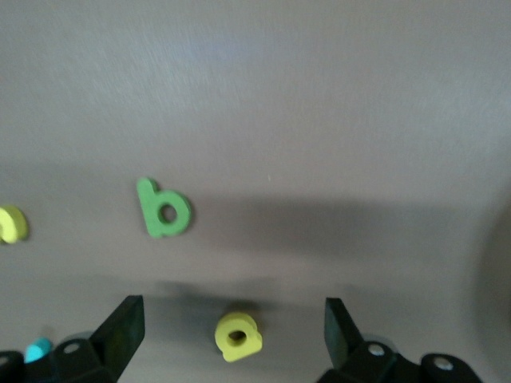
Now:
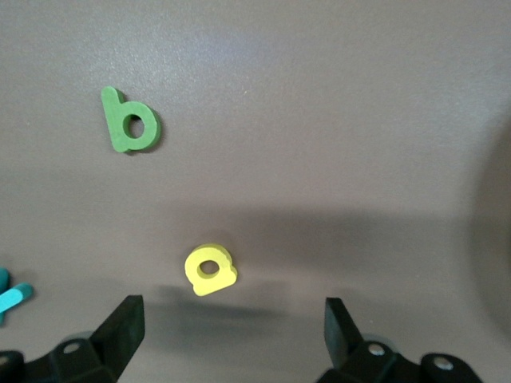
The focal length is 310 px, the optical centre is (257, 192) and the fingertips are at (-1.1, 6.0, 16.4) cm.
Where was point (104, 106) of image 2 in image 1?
[140, 196]
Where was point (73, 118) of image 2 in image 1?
[111, 204]
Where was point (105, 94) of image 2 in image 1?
[141, 185]
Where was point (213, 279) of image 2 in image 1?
[241, 347]
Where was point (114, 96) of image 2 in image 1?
[149, 187]
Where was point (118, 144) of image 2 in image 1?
[152, 229]
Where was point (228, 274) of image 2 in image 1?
[255, 342]
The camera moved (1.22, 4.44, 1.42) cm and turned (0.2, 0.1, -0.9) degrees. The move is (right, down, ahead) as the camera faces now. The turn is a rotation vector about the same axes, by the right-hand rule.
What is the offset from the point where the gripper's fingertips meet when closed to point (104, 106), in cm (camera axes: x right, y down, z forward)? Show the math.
In image 1: (140, 196)
Lens distortion: small
Corrected for the turn = (140, 196) rotated by (-0.2, -0.1, 0.9) degrees = (139, 195)
Shift in y = 195 - 106 = 89 px
Pixels from centre = 195 - 192 = 3 px
Depth = (focal length × move down - pixels from centre × move ahead) / shift = (310 × 4.44 - 3 × 1.42) / 89 = (1376.4 - 4.26) / 89 = 1372.14 / 89 = 15.4 cm
Right of the camera = (x - centre x) × depth / focal length = (104 - 257) × 15.4 / 310 = -7.6 cm
Down from the camera = (y - centre y) × depth / focal length = (106 - 192) × 15.4 / 310 = -4.3 cm
Offset = (right, down, depth) - fingertips = (-7.6, -4.3, 15.4) - (-1.1, 6.0, 16.4) = (-6.5, -10.3, -1.0) cm
Is that point where the fingertips would close? no
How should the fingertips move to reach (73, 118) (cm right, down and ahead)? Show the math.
In image 1: (111, 204)
Lens distortion: small
Corrected for the turn = (111, 204) rotated by (-0.2, -0.1, 0.9) degrees = (110, 203)
Shift in y = 203 - 118 = 85 px
Pixels from centre = 203 - 192 = 11 px
Depth = (focal length × move down - pixels from centre × move ahead) / shift = (310 × 4.44 - 11 × 1.42) / 85 = (1376.4 - 15.62) / 85 = 1360.78 / 85 = 16.0 cm
Right of the camera = (x - centre x) × depth / focal length = (73 - 257) × 16.0 / 310 = -9.5 cm
Down from the camera = (y - centre y) × depth / focal length = (118 - 192) × 16.0 / 310 = -3.8 cm
Offset = (right, down, depth) - fingertips = (-9.5, -3.8, 16.0) - (-1.1, 6.0, 16.4) = (-8.4, -9.8, -0.4) cm
Is that point where the fingertips would close? no
